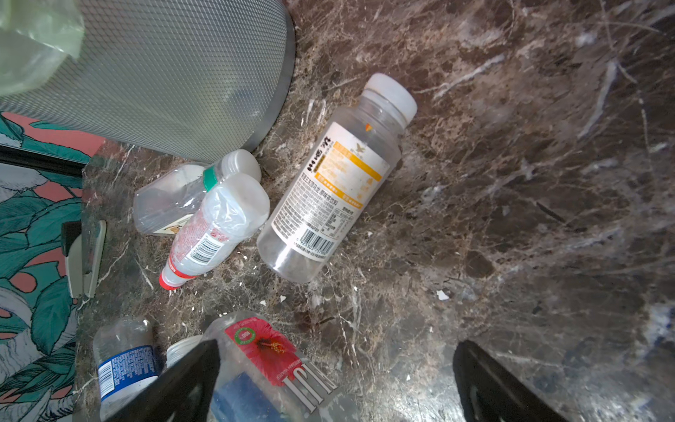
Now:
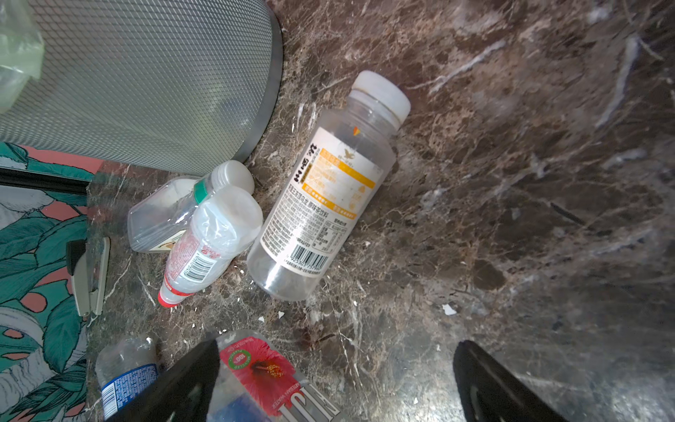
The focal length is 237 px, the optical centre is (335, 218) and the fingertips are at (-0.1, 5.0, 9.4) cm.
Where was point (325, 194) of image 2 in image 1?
[336, 183]
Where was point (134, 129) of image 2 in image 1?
[153, 112]
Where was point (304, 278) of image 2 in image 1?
[309, 263]
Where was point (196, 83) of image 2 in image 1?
[211, 73]
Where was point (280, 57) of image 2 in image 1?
[293, 54]
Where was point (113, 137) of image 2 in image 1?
[132, 118]
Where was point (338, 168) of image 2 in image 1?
[349, 161]
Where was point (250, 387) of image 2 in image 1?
[255, 360]
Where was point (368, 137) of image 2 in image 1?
[378, 134]
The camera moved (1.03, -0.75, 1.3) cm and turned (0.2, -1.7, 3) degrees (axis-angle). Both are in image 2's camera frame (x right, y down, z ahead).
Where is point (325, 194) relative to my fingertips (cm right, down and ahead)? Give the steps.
Match in image 1: (336, 183)
Lens distortion: small
With the camera's turn undone = (336, 183) rotated by (-0.2, 1.7, -3) degrees = (341, 184)
Shift in x = 341 - 325 = 16 px
Pixels from centre = 341 - 335 = 6 px
Depth = (focal length * move right - pixels from centre * move ahead) / shift = (237 * 1.03 - 6 * 1.3) / 16 = (244.11 - 7.8) / 16 = 236.31 / 16 = 14.8 cm
Right of the camera = (x - centre x) * depth / focal length = (325 - 335) * 14.8 / 237 = -0.6 cm
Down from the camera = (y - centre y) * depth / focal length = (194 - 218) * 14.8 / 237 = -1.5 cm
From the fingertips = (right, down, depth) - fingertips = (-0.6, -1.5, 14.8) - (-0.1, 5.0, 9.4) = (-0.5, -6.5, 5.4) cm
Between the fingers? no
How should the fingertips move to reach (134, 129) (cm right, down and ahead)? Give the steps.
Match in image 1: (153, 112)
Lens distortion: small
With the camera's turn undone = (153, 112) rotated by (-0.2, 1.7, -3) degrees = (159, 125)
Shift in x = 159 - 134 = 25 px
Pixels from centre = 159 - 335 = -176 px
Depth = (focal length * move right - pixels from centre * move ahead) / shift = (237 * 1.03 - (-176) * 1.3) / 25 = (244.11 - (-228.8)) / 25 = 472.91 / 25 = 18.9 cm
Right of the camera: about -16.0 cm
Down from the camera: about -6.8 cm
From the fingertips = (right, down, depth) - fingertips = (-16.0, -6.8, 18.9) - (-0.1, 5.0, 9.4) = (-15.9, -11.8, 9.5) cm
Between the fingers? no
